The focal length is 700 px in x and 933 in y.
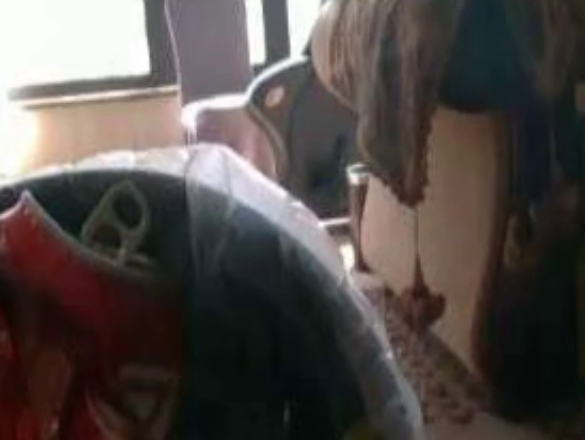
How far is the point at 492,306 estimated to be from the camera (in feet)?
4.225

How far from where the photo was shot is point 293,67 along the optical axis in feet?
9.448

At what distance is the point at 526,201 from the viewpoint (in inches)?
48.78

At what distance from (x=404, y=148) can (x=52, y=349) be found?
3.356 ft

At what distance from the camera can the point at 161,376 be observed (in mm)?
255

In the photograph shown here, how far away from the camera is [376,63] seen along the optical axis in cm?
129.8

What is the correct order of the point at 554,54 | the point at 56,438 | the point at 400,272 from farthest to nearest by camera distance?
the point at 400,272, the point at 554,54, the point at 56,438

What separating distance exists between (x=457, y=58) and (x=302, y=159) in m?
1.749

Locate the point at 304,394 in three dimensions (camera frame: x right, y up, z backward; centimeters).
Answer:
(0.5, -4.8, -25.1)

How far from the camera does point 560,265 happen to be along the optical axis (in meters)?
1.268

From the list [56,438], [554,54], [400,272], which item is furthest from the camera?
[400,272]

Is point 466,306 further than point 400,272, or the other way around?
point 400,272

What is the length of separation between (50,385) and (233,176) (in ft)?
0.281

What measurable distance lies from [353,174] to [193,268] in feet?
6.684

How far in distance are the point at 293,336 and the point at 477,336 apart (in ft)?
3.668

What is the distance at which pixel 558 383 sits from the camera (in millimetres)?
1314

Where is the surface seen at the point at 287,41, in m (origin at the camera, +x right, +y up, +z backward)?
(-0.018, 0.707, -3.803)

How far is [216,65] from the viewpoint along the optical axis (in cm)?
355.4

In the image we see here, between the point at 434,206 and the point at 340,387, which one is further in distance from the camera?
the point at 434,206

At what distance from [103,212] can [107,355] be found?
4.1cm

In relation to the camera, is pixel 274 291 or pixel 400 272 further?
pixel 400 272

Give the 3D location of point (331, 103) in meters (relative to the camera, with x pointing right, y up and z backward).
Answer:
(0.170, 0.357, -2.917)

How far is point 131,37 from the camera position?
12.231 ft
